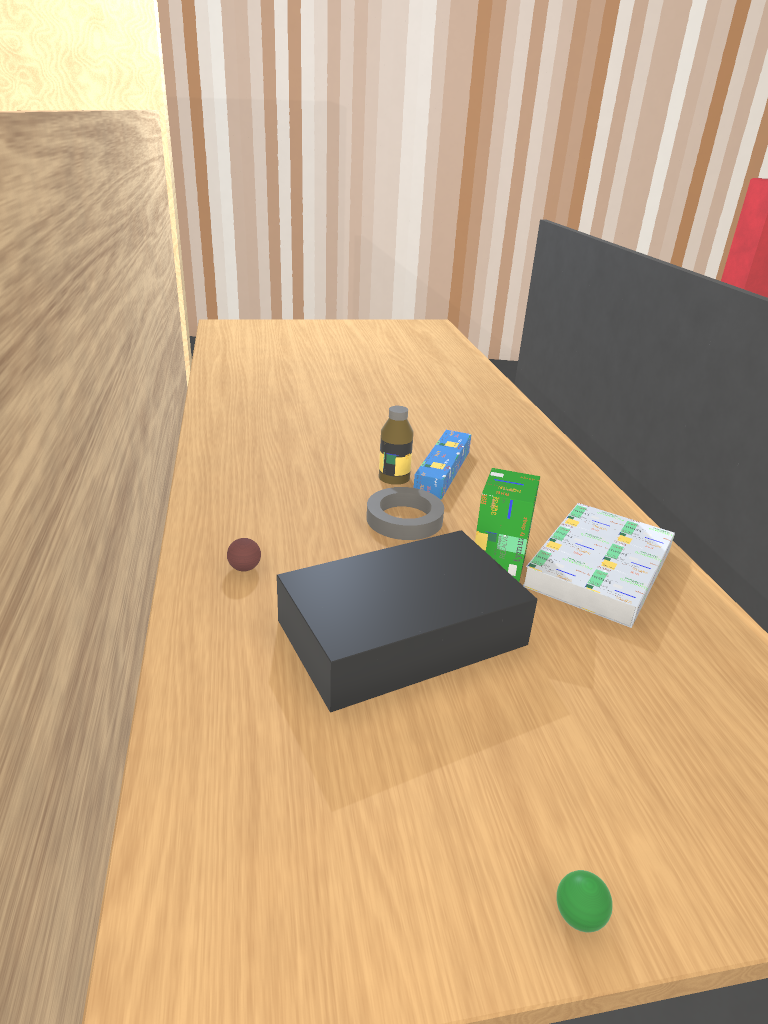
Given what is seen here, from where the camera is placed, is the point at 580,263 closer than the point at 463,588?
No

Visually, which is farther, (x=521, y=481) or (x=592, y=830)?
(x=521, y=481)

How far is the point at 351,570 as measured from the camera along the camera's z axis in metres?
0.760

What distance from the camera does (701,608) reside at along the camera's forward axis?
2.765ft

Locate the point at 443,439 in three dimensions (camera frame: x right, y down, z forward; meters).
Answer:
(0.103, -0.125, 1.162)

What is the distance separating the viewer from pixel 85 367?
74.8 centimetres

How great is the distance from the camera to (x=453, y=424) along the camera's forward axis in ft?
4.314

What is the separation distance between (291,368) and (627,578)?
0.977 m

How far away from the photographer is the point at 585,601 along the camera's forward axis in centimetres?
82.4

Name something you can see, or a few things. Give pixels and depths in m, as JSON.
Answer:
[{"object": "box", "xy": [401, 616], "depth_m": 0.694}]

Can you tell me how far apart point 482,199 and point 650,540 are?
10.186 feet

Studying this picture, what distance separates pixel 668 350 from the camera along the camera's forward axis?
1370mm

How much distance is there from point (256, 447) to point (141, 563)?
0.283 m

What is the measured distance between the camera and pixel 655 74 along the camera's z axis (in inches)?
125.62

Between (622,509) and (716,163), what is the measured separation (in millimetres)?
3150

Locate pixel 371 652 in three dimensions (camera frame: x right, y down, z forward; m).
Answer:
(-0.012, 0.136, 0.650)

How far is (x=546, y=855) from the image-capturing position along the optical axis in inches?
21.52

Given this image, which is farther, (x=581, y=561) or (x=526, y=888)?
(x=581, y=561)
